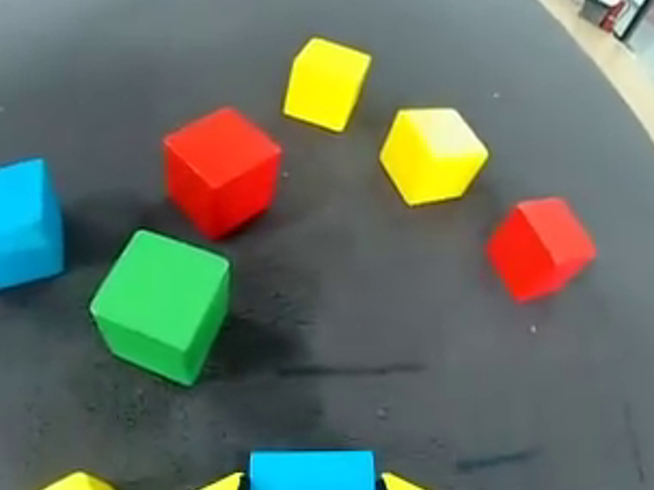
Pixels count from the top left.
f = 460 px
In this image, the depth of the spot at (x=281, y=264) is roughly 16.5 cm.
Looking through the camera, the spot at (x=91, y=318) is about 13.7 cm away.
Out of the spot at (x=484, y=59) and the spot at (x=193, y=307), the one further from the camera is the spot at (x=484, y=59).
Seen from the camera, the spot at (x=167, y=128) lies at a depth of 19.5 cm.
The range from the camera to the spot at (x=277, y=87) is 22.8 cm.
